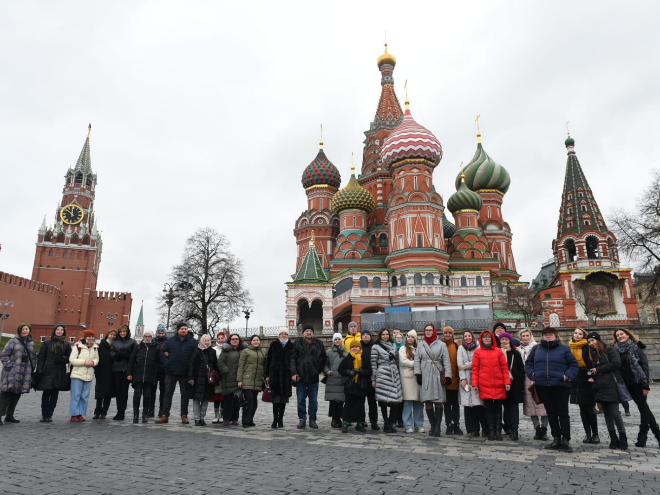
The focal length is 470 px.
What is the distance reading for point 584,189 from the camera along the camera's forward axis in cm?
3934

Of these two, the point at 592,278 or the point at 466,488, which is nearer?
the point at 466,488

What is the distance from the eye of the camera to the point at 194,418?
8192 mm

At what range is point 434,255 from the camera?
117ft

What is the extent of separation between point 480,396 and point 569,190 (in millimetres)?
38774

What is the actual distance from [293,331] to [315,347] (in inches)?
882

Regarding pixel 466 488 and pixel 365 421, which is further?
pixel 365 421

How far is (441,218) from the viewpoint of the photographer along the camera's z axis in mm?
38107

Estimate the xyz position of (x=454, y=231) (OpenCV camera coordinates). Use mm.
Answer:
(11137, -1480, 42758)

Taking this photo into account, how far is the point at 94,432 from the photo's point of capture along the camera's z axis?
689 centimetres

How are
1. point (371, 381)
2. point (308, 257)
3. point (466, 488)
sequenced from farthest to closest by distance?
point (308, 257)
point (371, 381)
point (466, 488)

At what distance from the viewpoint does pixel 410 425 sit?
7.48 m

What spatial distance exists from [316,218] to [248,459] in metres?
39.1

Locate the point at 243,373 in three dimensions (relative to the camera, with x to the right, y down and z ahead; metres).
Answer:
(-1.45, 2.12, 7.98)

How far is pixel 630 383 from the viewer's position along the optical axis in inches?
259

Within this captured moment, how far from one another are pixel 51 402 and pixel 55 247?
60459 mm

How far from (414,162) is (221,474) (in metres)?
35.7

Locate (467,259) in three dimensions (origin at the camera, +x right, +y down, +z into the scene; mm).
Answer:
(11351, 1017, 39323)

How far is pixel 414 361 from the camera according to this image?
7.34m

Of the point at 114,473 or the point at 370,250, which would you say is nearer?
the point at 114,473

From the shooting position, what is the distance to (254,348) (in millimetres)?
8134

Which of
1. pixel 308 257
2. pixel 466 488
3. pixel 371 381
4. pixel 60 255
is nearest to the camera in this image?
pixel 466 488

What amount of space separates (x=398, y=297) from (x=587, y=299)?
45.8 feet
